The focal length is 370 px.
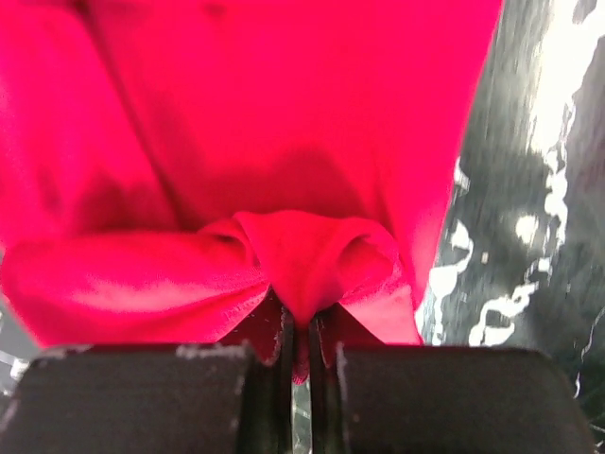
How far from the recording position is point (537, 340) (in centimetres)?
21.3

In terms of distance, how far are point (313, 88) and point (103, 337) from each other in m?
0.13

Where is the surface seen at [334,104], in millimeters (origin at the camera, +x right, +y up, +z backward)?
(9, 40, -118)

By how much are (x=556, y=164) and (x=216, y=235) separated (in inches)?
5.12

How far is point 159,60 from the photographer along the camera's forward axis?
0.12m

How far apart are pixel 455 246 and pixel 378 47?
3.87 inches

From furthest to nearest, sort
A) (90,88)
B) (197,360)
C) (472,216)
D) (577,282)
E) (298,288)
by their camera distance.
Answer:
(577,282), (472,216), (90,88), (298,288), (197,360)

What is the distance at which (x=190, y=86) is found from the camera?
121mm

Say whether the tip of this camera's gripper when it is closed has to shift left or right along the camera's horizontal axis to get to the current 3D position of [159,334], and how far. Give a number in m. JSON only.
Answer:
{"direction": "left", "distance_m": 0.056}

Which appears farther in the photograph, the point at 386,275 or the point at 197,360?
the point at 386,275

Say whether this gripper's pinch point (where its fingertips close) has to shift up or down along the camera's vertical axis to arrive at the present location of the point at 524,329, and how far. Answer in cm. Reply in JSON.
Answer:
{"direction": "down", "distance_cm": 3.6}

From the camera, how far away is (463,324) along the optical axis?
0.21 meters

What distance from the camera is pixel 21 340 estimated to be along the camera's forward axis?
25.0 centimetres

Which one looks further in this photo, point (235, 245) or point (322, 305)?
point (235, 245)

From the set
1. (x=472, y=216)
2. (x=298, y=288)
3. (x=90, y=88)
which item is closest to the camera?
(x=298, y=288)

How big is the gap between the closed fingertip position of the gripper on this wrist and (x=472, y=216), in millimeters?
77

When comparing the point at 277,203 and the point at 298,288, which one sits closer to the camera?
the point at 298,288

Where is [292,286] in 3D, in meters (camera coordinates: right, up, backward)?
(-0.004, -0.015, -0.102)

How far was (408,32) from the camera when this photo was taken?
0.10 metres

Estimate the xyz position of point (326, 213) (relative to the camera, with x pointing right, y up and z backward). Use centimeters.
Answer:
(0.8, 0.7, -13.7)

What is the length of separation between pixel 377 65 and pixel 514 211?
3.52 inches

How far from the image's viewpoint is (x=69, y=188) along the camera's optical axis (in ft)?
0.45

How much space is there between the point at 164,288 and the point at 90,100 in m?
0.07

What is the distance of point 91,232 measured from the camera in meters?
0.14

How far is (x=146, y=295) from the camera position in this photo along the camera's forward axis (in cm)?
13.8

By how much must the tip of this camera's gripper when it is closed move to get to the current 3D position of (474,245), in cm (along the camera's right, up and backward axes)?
(7.8, 1.3, -1.9)

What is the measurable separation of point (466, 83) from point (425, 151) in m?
0.02
